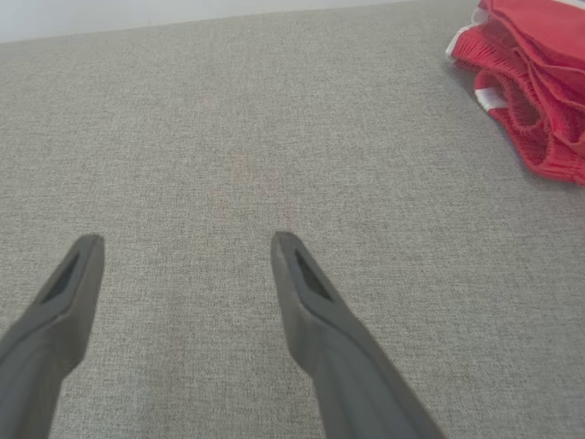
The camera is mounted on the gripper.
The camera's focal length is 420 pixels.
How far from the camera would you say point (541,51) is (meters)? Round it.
0.24 meters
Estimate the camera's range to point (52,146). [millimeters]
251 millimeters
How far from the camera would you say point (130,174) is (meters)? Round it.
0.24 meters
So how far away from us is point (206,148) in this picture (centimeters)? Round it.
25 centimeters
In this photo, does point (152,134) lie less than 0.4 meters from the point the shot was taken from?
Yes
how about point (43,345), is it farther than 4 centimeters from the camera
Yes
